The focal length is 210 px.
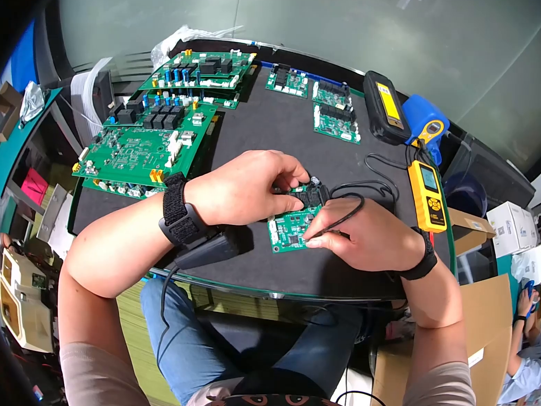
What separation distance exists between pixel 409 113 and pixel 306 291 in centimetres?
43.6

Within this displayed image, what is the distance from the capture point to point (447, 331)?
19.4cm

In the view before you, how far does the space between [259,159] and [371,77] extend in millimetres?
440

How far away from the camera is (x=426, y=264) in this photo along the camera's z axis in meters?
0.18

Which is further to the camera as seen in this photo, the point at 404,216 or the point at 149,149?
the point at 404,216

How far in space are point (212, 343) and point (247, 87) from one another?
0.65 meters

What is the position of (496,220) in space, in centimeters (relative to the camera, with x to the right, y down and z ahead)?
(85.6, 6.4, 45.7)

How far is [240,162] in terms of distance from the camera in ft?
0.64

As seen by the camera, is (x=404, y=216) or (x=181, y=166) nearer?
(x=181, y=166)

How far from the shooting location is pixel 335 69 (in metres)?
0.78

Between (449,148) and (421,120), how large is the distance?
71.6 cm

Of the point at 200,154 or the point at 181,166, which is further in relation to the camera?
the point at 200,154

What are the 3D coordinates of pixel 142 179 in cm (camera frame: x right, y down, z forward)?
(-15.9, -2.9, 22.7)

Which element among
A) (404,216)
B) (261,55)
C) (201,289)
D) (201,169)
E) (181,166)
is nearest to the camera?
(181,166)

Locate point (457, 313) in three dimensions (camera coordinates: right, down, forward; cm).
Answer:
(27.6, 17.2, 19.3)

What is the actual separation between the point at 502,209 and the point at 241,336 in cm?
104.2

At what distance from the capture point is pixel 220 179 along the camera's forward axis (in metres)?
0.18

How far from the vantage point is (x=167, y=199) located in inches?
6.58

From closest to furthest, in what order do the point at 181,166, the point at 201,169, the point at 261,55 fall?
the point at 181,166, the point at 201,169, the point at 261,55

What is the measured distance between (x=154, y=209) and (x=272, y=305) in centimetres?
99.9

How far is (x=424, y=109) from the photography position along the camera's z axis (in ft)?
1.10

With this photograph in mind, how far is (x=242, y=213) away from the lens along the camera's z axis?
189mm

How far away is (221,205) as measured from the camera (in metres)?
0.18
